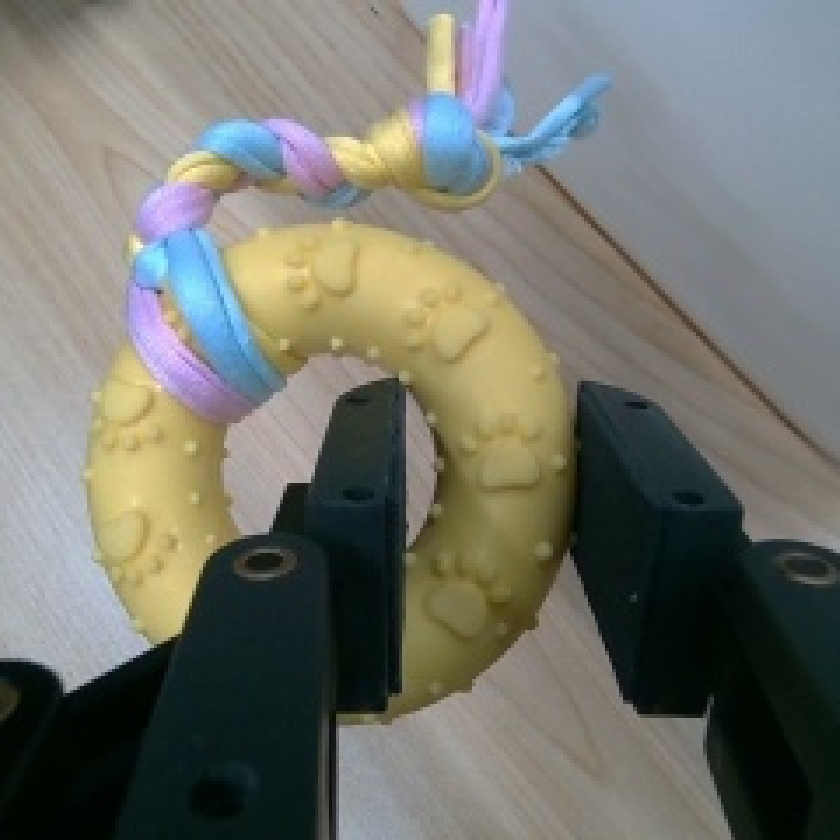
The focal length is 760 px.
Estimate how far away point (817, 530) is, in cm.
19.8
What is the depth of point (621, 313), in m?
0.224
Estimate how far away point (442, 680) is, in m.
0.094
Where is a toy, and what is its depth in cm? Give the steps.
Position in the image: (341, 288)
Edge pixels: (129, 319), (553, 372)
Apparent size = √((553 - 129)² + (372 - 319)²) = 427 px
Real size ≈ 5.4 cm
Depth = focal length × real size / apparent size = 760 × 5.4 / 427 = 9.6 cm
